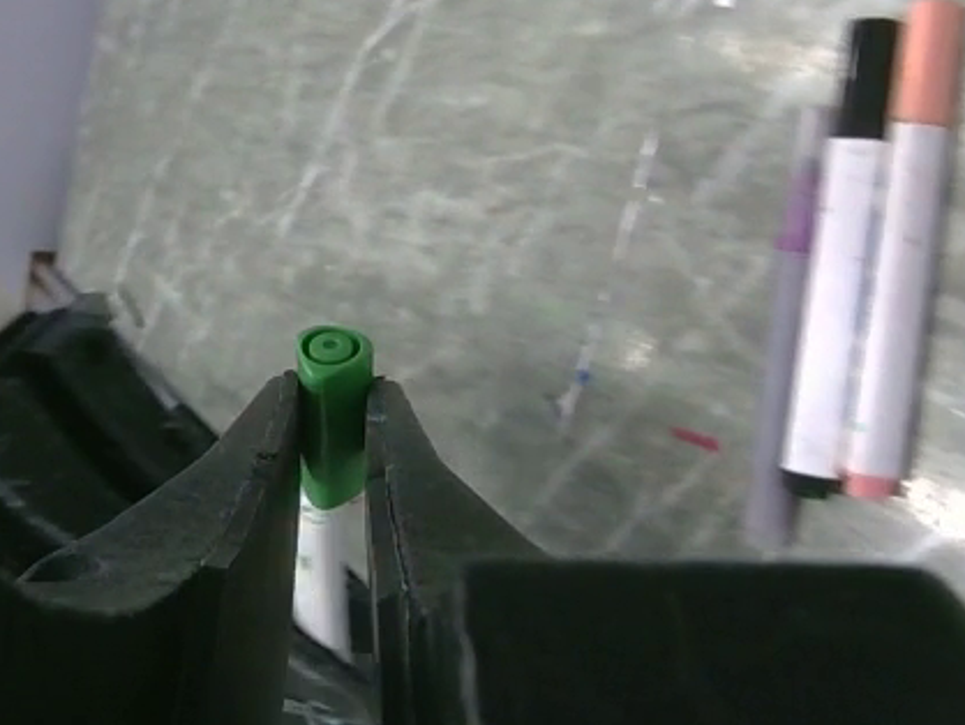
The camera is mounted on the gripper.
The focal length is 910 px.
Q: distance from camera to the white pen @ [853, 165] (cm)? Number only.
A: 22.6
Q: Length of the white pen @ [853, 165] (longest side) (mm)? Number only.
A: 122
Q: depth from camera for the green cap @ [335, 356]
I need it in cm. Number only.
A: 14.0
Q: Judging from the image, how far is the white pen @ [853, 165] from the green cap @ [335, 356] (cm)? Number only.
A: 15.9
